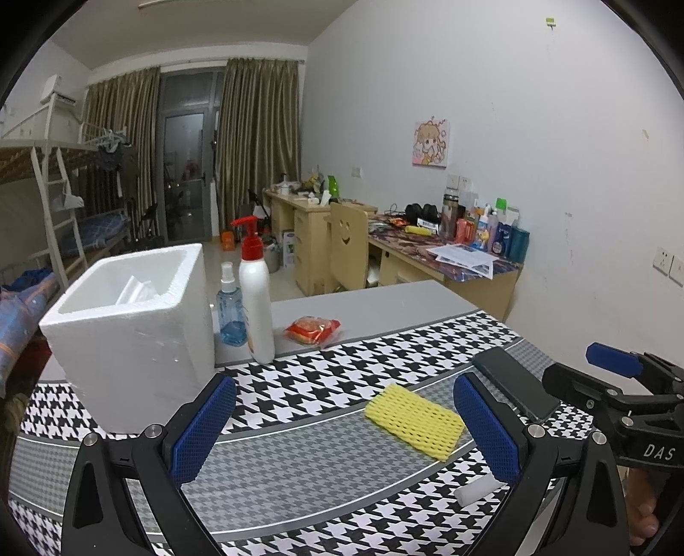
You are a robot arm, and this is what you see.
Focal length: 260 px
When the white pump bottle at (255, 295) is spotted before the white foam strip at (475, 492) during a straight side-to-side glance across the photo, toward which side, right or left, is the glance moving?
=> Right.
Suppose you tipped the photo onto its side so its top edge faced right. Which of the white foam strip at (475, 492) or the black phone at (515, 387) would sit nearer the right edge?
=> The black phone.
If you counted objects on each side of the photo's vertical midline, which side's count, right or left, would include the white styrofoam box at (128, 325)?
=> Left.
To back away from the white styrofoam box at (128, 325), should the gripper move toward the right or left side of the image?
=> Right.
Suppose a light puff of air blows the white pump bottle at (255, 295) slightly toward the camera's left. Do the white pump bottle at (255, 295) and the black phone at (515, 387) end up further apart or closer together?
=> Further apart.
